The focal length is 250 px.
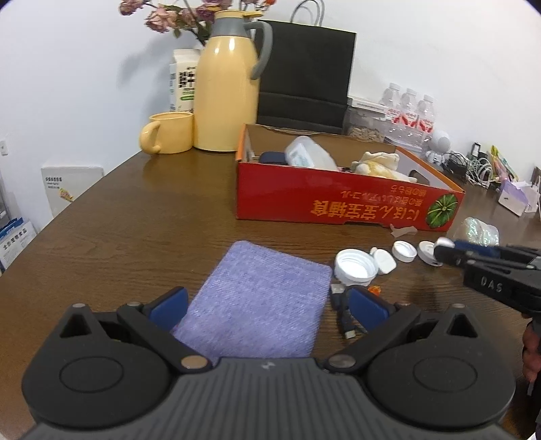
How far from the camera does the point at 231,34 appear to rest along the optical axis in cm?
39.2

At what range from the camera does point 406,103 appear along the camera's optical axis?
2.044ft

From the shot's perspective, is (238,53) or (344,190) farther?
(238,53)

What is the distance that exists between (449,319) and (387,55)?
0.794 metres

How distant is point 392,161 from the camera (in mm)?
359

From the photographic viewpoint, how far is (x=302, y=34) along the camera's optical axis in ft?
1.599

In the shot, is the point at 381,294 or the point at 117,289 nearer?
the point at 117,289

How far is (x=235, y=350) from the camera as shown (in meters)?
0.148

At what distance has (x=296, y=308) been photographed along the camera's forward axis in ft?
0.619

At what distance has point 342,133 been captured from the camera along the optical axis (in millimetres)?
630

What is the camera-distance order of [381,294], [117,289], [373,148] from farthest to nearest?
[373,148], [381,294], [117,289]

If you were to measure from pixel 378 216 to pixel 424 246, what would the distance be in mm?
73

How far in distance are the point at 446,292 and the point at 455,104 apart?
771 millimetres

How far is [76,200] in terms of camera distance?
29.6 cm

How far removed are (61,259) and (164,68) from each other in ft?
2.233

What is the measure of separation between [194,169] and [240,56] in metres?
0.246

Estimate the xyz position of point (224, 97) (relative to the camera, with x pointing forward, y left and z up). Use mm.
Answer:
(446, 86, 252)

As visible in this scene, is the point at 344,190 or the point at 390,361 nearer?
the point at 390,361

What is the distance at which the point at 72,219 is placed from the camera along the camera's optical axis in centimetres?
25.8

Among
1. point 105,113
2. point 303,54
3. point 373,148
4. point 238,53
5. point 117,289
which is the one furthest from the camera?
point 105,113

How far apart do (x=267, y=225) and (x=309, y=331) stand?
0.471ft

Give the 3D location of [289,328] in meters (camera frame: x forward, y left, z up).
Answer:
(0.171, -0.015, -0.074)

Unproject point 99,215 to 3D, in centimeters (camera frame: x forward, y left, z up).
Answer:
(27.2, 21.7, 1.4)
